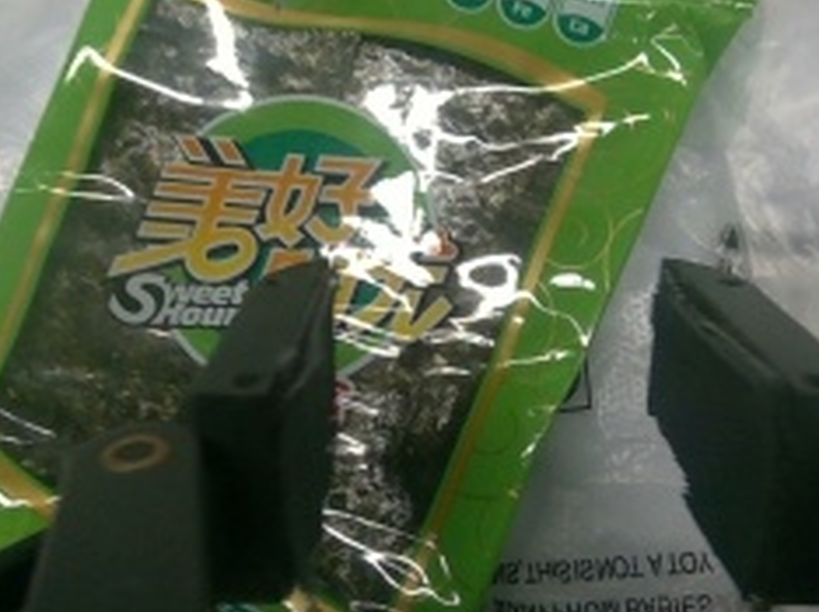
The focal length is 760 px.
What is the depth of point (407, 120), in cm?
12.6
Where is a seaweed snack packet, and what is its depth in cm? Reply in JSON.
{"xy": [365, 92], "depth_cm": 12.8}
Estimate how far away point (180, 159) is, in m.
0.132
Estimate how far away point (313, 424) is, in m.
0.082
